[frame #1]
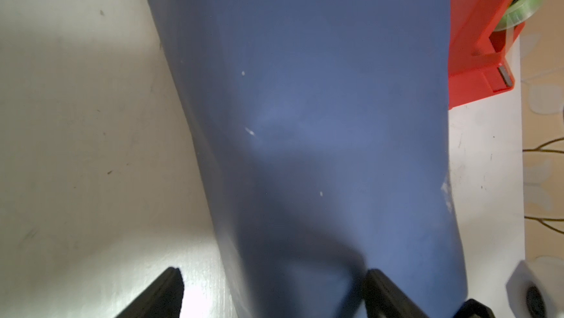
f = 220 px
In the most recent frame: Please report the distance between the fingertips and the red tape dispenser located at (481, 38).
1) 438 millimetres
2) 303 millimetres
2
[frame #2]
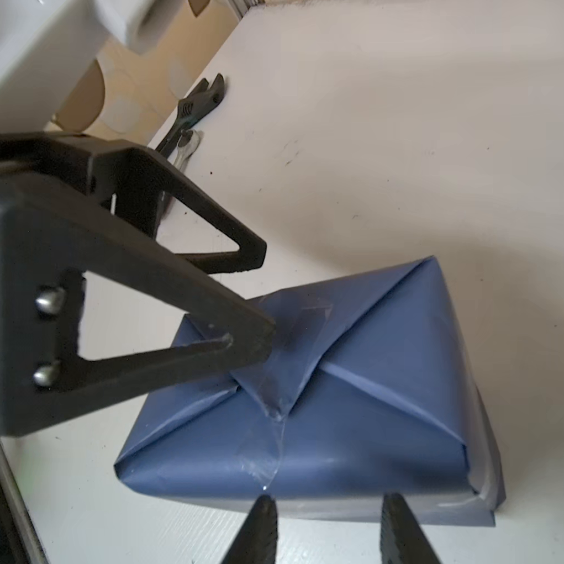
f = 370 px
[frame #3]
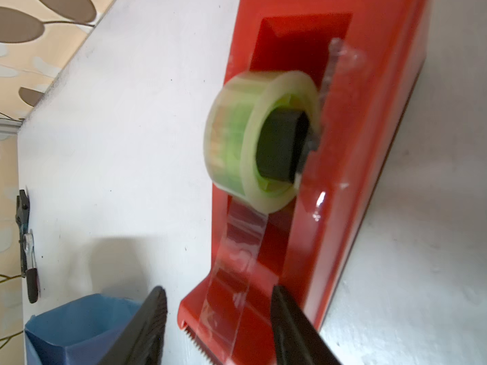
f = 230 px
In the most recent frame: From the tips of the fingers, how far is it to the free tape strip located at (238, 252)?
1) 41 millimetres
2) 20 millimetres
2
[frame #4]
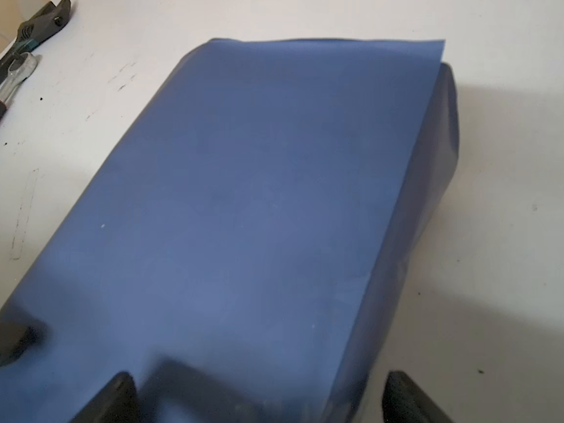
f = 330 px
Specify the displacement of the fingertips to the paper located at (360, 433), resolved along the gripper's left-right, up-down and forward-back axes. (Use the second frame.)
right by 11 millimetres, up by 1 millimetre, forward by 25 millimetres
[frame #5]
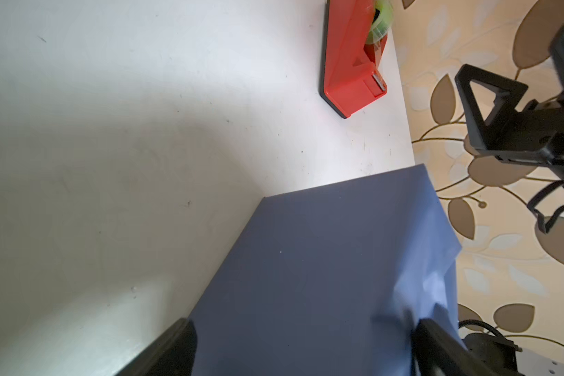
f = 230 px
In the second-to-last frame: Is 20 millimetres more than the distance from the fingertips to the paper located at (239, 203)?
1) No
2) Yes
1
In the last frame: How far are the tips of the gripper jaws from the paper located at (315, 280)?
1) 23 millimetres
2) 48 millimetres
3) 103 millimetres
1
